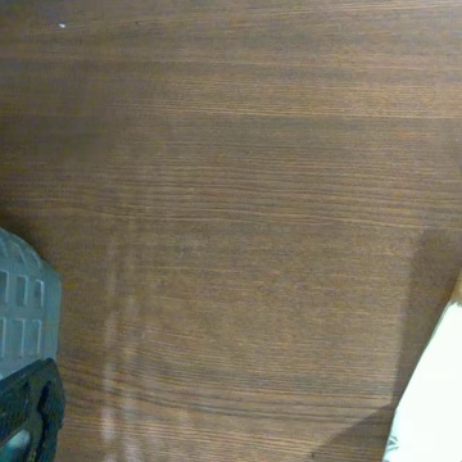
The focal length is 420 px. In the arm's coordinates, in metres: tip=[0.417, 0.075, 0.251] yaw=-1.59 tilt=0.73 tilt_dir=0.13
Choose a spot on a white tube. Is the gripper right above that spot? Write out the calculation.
White tube: at (436, 431)
Spot straight below the gripper: (308, 355)
Gap right in the image ~ 0.093 m
Gap up in the image ~ -0.052 m
Image right, in the arm's axes = (cos(yaw), sin(yaw)) = (cos(-1.59), sin(-1.59)) = (-0.019, -1.000)
Image up, in the arm's axes = (-sin(yaw), cos(yaw)) = (1.000, -0.019)
Move = gap right * image right + gap up * image up = 0.093 * (-0.019, -1.000) + (-0.052) * (1.000, -0.019) = (-0.054, -0.092) m
Target = tip + move = (0.417, 0.075) + (-0.054, -0.092) = (0.363, -0.017) m
Length of the move = sqrt((-0.054)**2 + (-0.092)**2) = 0.107 m
Lined up (within 0.02 m)? 0.107 >= 0.02, so no
